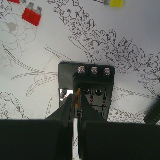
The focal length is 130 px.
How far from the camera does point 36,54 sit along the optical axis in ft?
0.543

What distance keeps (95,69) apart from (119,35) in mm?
46

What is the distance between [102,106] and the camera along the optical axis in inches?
6.63

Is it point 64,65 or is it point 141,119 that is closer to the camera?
point 64,65

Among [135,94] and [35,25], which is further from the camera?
[135,94]

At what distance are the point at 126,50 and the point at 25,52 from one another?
4.92 inches

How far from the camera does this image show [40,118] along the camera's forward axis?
0.212 meters

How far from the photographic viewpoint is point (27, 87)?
19.0 centimetres

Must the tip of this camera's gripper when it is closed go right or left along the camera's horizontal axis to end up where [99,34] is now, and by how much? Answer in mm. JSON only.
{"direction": "right", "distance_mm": 30}

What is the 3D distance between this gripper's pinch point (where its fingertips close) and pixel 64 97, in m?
0.037

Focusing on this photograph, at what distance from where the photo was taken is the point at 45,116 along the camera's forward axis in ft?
0.689

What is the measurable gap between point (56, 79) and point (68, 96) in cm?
5.6

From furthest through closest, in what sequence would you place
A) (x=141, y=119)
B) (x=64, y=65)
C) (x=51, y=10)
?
(x=141, y=119) → (x=64, y=65) → (x=51, y=10)

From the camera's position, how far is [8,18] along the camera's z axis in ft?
0.494

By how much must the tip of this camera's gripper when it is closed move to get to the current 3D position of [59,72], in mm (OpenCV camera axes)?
(-18, -28, 20)

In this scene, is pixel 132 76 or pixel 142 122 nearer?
pixel 132 76

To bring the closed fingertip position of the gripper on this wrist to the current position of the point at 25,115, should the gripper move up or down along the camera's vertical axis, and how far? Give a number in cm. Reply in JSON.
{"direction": "down", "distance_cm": 3.9}

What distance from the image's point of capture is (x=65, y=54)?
6.36 inches

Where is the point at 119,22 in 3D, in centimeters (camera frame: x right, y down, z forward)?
(4.2, -6.2, 13.9)

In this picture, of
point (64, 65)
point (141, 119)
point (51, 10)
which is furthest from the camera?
point (141, 119)

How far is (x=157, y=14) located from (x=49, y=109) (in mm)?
182

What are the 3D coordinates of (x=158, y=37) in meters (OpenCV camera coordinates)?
(0.085, -0.046, 0.142)

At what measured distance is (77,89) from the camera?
6.32 inches

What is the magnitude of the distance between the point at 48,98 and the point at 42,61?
0.057 metres

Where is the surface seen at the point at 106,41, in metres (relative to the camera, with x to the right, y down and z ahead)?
(0.030, -0.044, 0.149)

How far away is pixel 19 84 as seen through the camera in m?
0.189

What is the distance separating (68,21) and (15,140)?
14.0 cm
